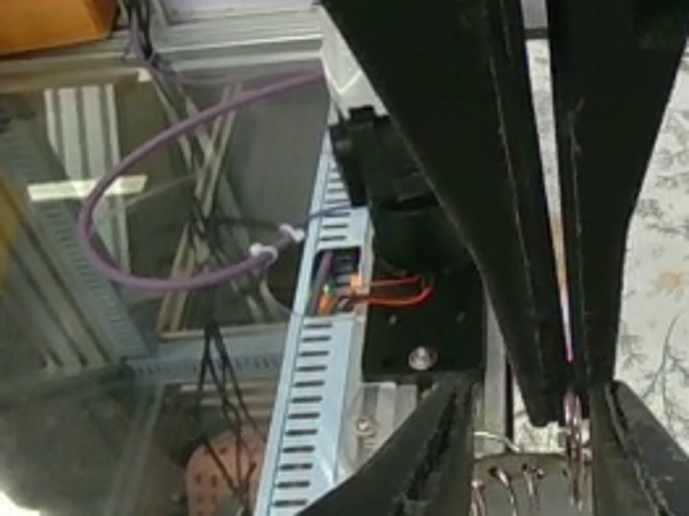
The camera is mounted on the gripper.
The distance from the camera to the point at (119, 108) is 32.9 in.
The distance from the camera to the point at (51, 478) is 23.4 in.
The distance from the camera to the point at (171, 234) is 28.3 in.
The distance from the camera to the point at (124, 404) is 24.4 in.
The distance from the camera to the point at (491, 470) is 20.8 in.
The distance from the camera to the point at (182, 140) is 31.1 in.
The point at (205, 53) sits 34.2 in from the camera.
